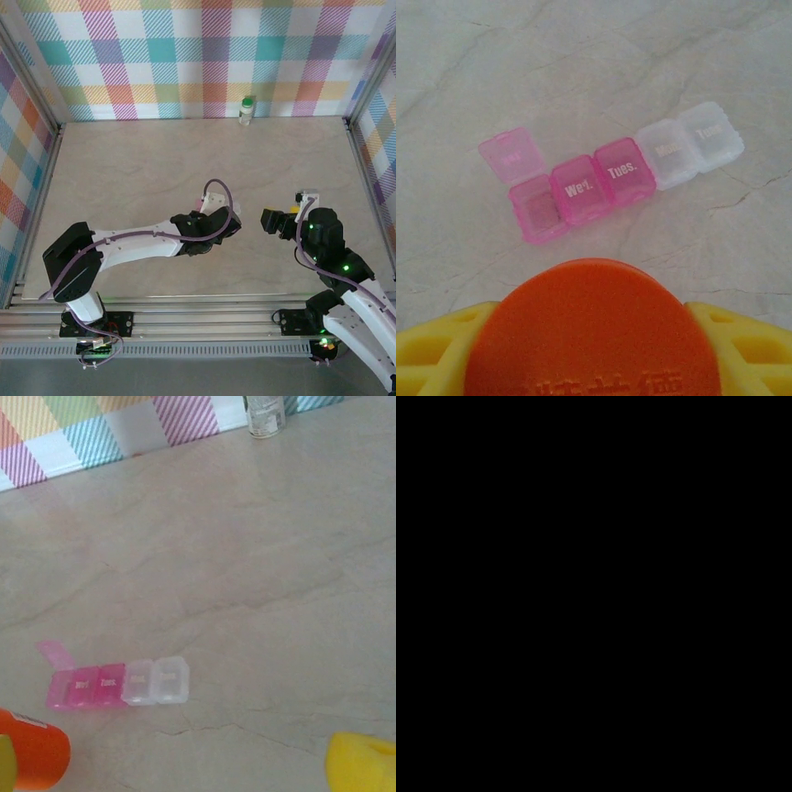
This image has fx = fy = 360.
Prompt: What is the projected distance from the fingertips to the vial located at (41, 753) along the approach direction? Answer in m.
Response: 0.130

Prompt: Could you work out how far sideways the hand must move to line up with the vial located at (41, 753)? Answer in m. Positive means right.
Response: -0.094

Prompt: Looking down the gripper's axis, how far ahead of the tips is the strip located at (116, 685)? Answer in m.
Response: 0.200

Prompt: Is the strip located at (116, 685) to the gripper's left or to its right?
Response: left

